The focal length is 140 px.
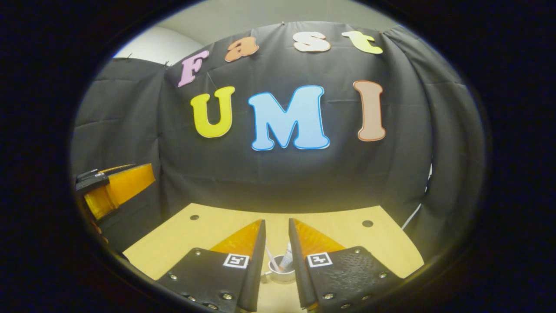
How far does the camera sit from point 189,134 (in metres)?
0.692

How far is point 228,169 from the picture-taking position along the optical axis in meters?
0.700

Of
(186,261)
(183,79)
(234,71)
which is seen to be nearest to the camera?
(186,261)

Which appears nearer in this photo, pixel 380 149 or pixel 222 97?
pixel 380 149

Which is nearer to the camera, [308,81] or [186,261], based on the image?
[186,261]

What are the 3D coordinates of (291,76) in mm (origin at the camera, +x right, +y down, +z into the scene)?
(70, -448, 483)

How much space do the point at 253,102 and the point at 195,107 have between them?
1.162ft

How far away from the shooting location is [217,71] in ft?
1.816

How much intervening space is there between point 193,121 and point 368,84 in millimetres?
886

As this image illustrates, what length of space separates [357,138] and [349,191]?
26.3 cm

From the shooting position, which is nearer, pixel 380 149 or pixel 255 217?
pixel 380 149

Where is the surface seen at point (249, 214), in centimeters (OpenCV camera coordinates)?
(-13.1, 26.0, 70.5)

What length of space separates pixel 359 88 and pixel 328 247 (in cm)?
62.9

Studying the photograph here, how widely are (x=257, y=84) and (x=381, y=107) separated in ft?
1.809

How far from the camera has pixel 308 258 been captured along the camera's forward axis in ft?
0.232

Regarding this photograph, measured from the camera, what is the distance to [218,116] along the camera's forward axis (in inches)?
24.81

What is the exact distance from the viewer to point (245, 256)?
74 mm

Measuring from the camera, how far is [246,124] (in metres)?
0.608

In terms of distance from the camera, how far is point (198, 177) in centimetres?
76.2

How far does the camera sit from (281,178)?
64.2 centimetres

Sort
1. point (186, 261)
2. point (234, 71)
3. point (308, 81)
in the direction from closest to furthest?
point (186, 261) < point (308, 81) < point (234, 71)

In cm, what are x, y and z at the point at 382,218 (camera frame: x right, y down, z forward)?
(49.8, 25.1, 48.4)

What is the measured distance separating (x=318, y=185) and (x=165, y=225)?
803mm
